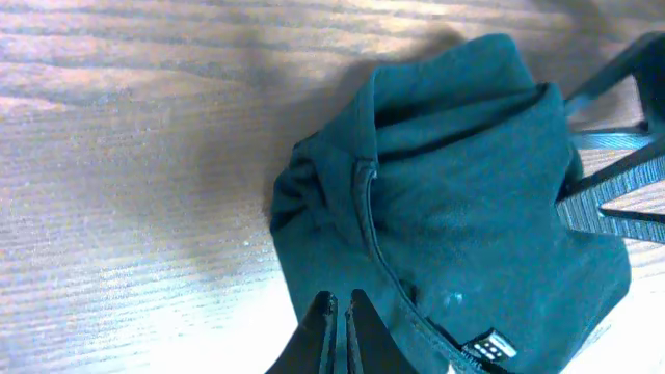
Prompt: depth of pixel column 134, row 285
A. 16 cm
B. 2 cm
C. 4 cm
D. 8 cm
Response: A. 16 cm

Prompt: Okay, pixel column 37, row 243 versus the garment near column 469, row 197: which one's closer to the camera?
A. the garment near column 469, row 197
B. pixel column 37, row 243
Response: A. the garment near column 469, row 197

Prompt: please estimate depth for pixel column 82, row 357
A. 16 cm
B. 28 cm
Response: A. 16 cm

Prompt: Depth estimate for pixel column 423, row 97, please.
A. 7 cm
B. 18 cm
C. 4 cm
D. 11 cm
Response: B. 18 cm

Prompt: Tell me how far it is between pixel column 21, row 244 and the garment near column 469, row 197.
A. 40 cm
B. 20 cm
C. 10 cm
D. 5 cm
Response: B. 20 cm

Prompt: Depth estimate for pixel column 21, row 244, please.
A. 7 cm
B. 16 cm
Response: B. 16 cm

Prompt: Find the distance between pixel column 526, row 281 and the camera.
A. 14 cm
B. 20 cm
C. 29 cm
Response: A. 14 cm

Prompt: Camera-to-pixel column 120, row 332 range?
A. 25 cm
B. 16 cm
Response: B. 16 cm

